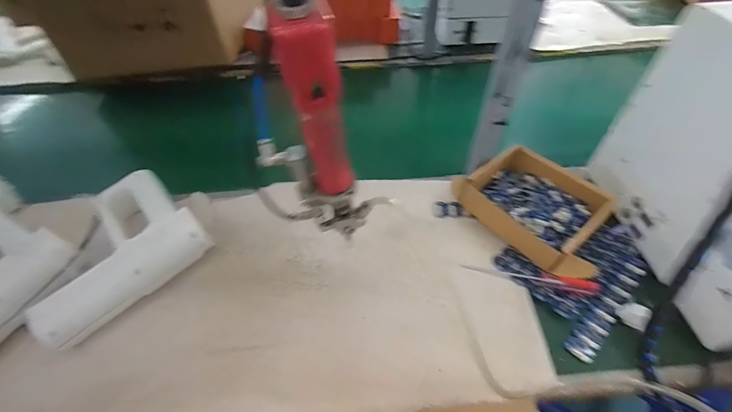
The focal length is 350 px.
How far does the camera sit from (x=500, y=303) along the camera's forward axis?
1.483 ft

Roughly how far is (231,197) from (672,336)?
25.34 inches

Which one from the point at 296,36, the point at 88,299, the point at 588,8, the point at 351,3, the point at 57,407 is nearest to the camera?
the point at 296,36

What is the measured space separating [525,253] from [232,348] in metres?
0.41

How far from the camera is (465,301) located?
45.4cm

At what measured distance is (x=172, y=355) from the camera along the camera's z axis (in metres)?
0.44

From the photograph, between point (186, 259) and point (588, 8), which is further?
point (588, 8)

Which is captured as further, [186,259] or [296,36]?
[186,259]

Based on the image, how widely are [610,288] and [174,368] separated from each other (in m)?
0.56

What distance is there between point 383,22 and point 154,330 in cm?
87.2

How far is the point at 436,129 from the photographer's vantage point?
3.415 ft

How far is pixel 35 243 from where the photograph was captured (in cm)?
46.3

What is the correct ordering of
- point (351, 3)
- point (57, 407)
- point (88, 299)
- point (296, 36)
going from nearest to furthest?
point (296, 36), point (57, 407), point (88, 299), point (351, 3)

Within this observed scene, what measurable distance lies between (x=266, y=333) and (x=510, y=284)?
13.00 inches

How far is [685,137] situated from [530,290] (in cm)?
26.0

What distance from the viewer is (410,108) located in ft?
3.27

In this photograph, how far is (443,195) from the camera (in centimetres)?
56.5

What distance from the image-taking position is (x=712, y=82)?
38.3 centimetres

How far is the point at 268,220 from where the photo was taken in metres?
0.56

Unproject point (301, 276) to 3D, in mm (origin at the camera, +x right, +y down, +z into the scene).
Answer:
(-93, 100, 496)

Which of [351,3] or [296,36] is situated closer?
[296,36]

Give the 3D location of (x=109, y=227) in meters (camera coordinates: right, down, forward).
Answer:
(-0.416, 0.035, 0.565)

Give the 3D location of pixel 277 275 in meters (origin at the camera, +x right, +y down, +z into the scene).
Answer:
(-0.128, 0.100, 0.502)
